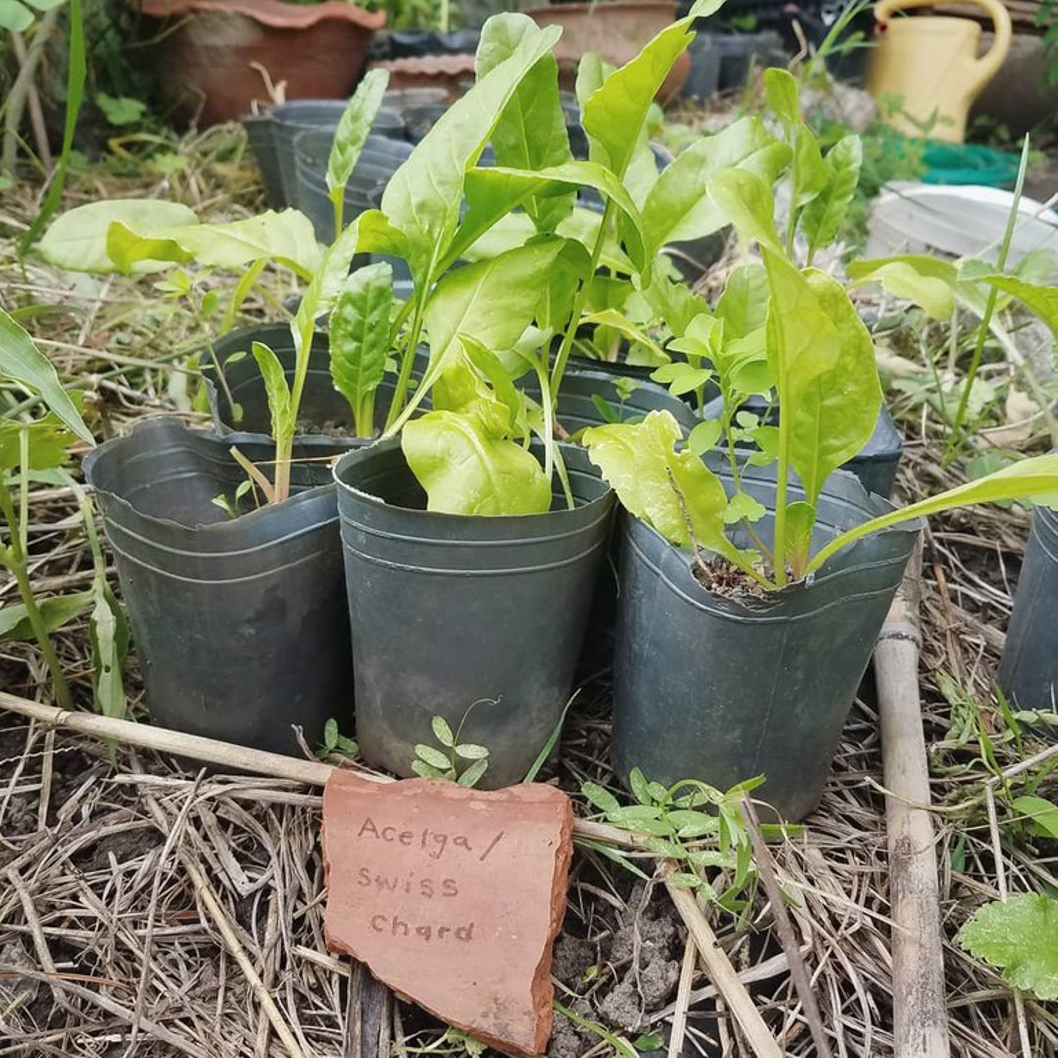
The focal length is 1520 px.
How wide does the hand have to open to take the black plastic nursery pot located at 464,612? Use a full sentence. The real-world width of the black plastic nursery pot located at 464,612 is close to 0.083 metres.
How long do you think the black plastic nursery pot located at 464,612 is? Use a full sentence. In real life, the black plastic nursery pot located at 464,612 is about 0.126 metres long.
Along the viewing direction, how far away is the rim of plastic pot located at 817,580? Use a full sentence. The rim of plastic pot located at 817,580 has a depth from the camera of 0.489 metres.
